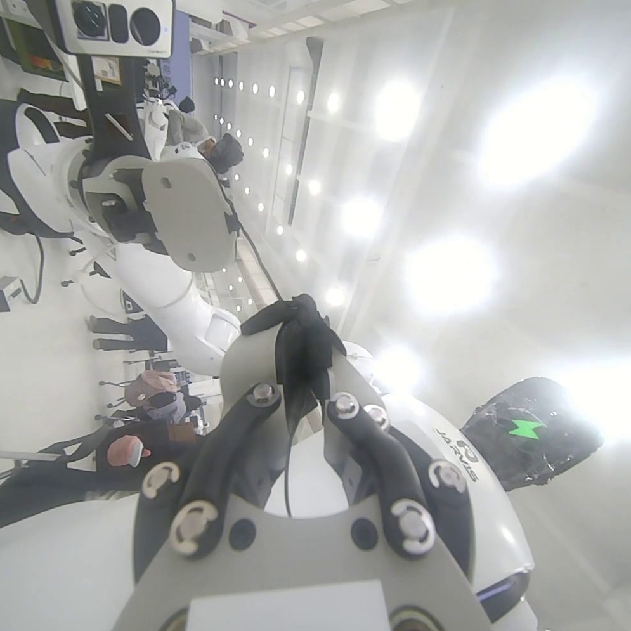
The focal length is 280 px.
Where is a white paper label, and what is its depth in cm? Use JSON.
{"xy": [283, 624], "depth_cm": 4.7}
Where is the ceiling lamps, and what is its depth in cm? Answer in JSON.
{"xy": [531, 129], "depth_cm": 305.3}
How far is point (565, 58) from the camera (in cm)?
278.1
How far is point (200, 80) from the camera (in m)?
6.568
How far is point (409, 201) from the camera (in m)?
4.225
